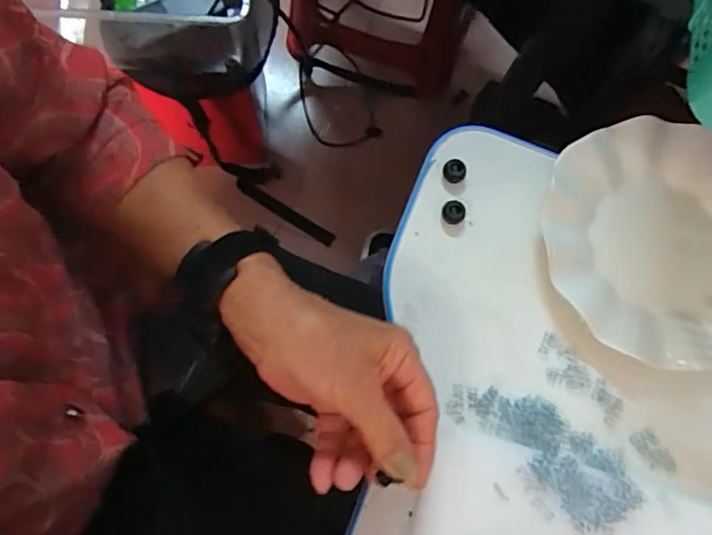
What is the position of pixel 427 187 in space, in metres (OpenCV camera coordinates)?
(0.054, -0.061, 0.435)

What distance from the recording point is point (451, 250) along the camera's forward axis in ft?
1.415

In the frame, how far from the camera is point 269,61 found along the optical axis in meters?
1.234

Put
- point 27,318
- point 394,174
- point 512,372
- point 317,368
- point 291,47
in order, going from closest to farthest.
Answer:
1. point 317,368
2. point 27,318
3. point 512,372
4. point 291,47
5. point 394,174

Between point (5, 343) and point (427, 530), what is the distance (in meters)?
0.293

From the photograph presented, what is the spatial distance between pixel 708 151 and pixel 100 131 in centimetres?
44.3

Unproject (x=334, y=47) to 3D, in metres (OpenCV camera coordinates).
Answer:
(-0.042, -0.427, 1.107)

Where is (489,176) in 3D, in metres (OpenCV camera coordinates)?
(0.103, -0.071, 0.441)

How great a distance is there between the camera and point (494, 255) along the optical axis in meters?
0.431

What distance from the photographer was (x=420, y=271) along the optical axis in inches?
16.75

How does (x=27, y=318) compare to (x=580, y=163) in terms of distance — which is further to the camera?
(x=580, y=163)

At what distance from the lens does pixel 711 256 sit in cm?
43.1

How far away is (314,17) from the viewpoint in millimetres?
1050

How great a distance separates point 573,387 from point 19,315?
0.375 metres

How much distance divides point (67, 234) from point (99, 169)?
8.4cm

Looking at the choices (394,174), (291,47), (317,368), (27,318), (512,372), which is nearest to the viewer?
(317,368)

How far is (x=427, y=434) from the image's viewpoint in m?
0.340

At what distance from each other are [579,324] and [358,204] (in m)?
1.012

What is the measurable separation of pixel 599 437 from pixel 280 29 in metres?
1.048

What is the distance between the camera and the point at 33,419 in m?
0.368

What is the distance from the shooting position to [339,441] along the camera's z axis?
13.80 inches

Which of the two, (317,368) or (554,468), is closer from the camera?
(317,368)

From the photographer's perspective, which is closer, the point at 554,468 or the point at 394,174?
the point at 554,468
